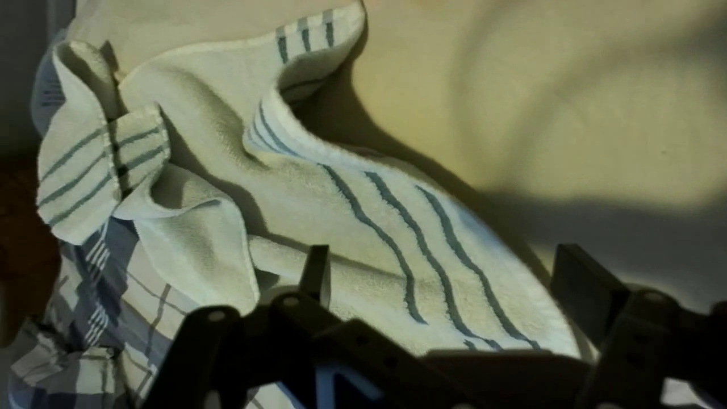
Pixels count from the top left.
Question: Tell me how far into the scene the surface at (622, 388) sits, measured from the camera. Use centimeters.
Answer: 7.4 centimeters

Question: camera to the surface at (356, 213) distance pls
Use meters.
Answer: 0.300 meters

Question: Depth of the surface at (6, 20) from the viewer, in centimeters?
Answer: 153.6 centimeters

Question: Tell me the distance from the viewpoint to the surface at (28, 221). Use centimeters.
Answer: 157.6 centimeters

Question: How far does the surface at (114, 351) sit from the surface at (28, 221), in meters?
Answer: 1.072 meters

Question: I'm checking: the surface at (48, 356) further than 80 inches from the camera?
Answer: no

